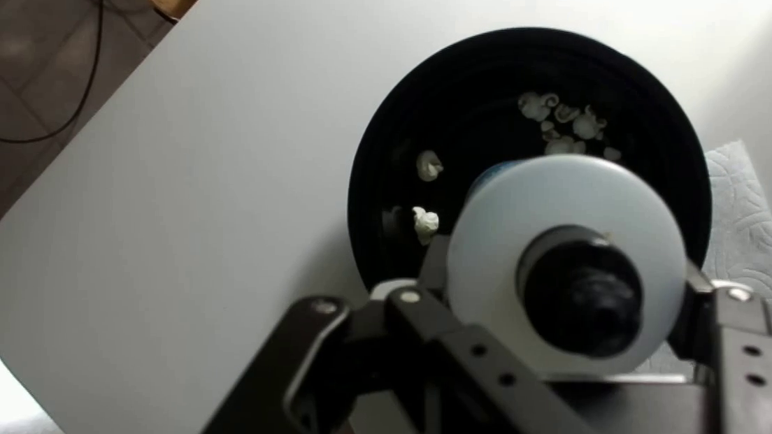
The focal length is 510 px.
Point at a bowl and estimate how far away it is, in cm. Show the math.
Location: (454, 85)
Edges: (353, 163), (697, 139)
Size in the image = √((697 − 353)² + (163 − 139)²) = 345 px
Actual size ≈ 17.1 cm
Depth = focal length × actual size ÷ size in the image = 510 × 17.1 ÷ 345 = 25.3 cm
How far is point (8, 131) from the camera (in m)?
1.20
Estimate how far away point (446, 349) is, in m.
0.10
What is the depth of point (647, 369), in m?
0.31
